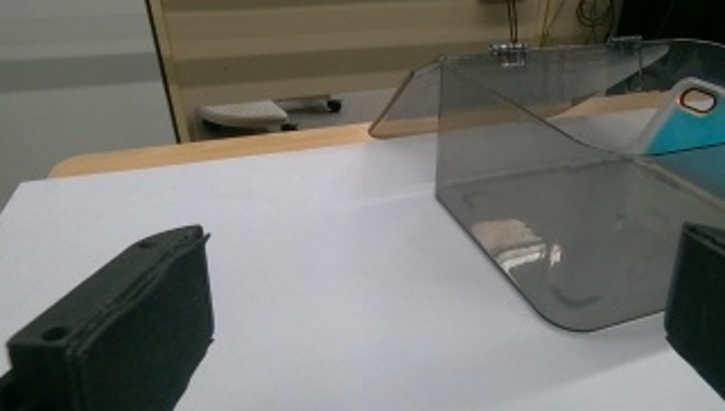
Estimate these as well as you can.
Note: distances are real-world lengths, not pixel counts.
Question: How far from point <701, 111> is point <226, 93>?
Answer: Approx. 126.1 cm.

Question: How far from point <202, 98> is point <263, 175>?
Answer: Approx. 111.2 cm.

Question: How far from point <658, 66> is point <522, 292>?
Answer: Approx. 24.8 cm.

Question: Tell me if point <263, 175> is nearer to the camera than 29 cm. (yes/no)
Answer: No.

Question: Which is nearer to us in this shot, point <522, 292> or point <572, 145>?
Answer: Point <572, 145>.

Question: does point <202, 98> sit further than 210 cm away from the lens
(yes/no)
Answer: No.

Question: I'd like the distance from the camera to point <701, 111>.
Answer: Approx. 36.6 cm.

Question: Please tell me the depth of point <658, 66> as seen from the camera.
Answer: Approx. 38.0 cm.

